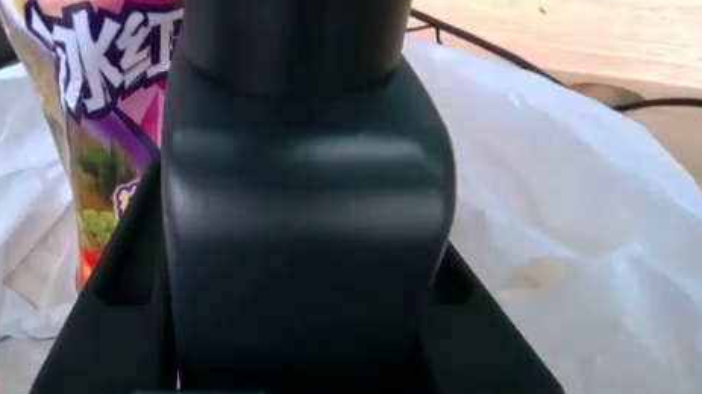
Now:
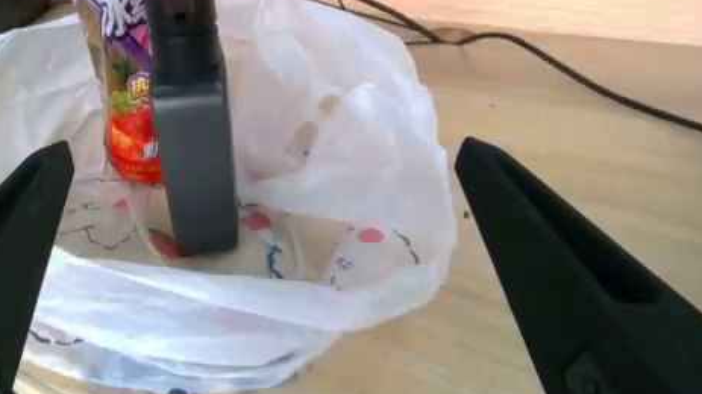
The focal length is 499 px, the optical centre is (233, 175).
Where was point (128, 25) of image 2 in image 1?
[113, 89]
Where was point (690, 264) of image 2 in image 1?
out of view
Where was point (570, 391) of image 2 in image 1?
on the gripper
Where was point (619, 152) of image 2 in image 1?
out of view
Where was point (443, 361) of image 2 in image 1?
out of view
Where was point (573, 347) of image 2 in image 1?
on the gripper
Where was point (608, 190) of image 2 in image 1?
out of view
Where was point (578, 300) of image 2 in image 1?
on the gripper
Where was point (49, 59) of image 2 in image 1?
out of view
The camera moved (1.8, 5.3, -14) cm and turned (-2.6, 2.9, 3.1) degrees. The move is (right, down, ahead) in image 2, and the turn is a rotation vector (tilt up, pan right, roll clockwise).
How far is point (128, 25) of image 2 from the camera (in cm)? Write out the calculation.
Match in image 1: (113, 89)
Lens distortion: small
Without the rotation = (113, 89) rotated by (2.6, -2.9, -3.1) degrees = (80, 72)
Shift in x = 80 - 128 = -48 px
Pixels from centre = 80 - 233 = -153 px
Depth = (focal length * move right - pixels from centre * move ahead) / shift = (499 * 1.8 - (-153) * (-14)) / (-48) = (898.2 - 2142) / (-48) = -1243.8 / (-48) = 25.9 cm
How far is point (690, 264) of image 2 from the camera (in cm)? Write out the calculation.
Match in image 1: out of view, so can't triangulate
Estimated depth ~ 24.9 cm
